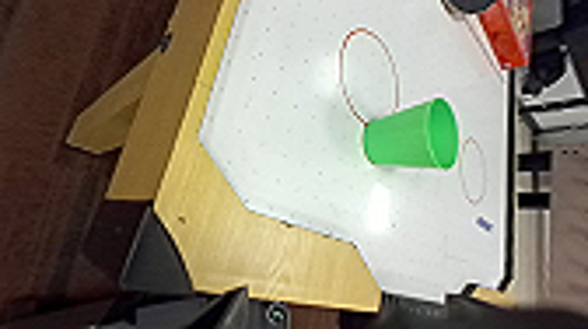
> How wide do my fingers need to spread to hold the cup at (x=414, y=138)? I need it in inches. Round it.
2 inches
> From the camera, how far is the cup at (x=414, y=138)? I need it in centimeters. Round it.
31 centimeters
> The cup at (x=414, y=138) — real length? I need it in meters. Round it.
0.10 meters
